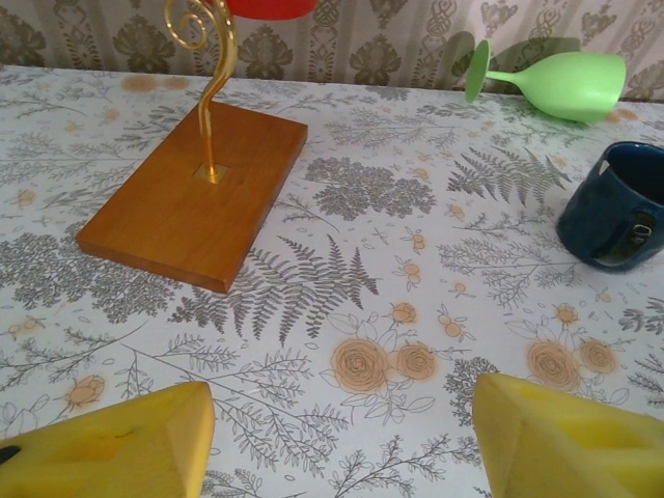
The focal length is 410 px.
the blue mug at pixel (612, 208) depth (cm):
32.5
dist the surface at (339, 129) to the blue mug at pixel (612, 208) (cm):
27.7
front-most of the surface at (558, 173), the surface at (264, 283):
surface at (264, 283)
